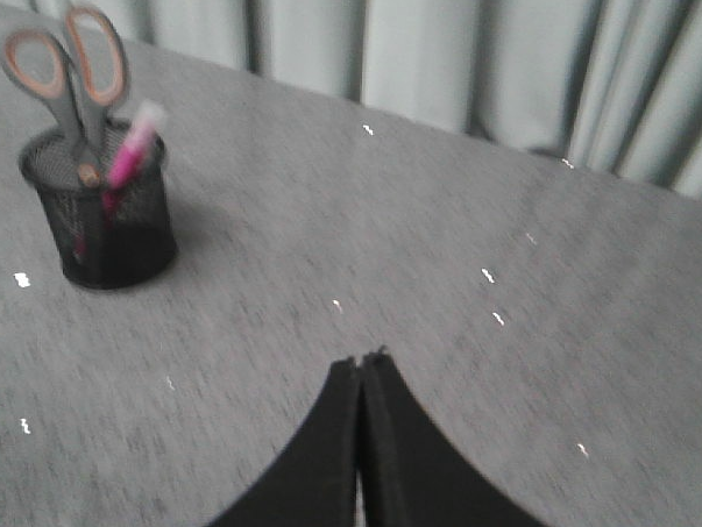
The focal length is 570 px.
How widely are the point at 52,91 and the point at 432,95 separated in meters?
0.381

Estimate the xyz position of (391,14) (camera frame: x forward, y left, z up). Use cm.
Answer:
(58.7, -4.2, 25.9)

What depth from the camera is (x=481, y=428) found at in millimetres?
360

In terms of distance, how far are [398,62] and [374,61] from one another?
32 mm

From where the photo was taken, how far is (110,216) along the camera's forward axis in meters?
0.383

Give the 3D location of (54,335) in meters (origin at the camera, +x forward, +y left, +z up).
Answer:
(0.390, 0.198, -0.048)

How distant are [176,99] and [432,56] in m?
0.288

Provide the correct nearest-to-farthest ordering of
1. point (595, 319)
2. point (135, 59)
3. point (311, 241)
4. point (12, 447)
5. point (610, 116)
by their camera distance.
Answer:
point (12, 447)
point (595, 319)
point (311, 241)
point (610, 116)
point (135, 59)

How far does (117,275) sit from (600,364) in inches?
13.76

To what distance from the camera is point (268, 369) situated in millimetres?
382

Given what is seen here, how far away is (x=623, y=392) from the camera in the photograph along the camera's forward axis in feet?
1.274

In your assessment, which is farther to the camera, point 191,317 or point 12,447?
point 191,317

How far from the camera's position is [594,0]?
0.510 metres

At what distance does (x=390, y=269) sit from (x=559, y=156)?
0.275 metres

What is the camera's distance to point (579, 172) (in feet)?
1.945

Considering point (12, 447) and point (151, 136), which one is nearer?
point (12, 447)

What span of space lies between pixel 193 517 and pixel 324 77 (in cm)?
51.7

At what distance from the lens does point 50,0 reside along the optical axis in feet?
2.584

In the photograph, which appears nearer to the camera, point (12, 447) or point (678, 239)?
point (12, 447)

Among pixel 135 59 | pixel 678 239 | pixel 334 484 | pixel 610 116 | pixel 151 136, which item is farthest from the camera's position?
pixel 135 59

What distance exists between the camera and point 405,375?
387mm

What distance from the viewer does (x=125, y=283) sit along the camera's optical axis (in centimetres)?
42.0

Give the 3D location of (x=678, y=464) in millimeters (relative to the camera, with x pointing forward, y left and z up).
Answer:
(352, -200, -123)
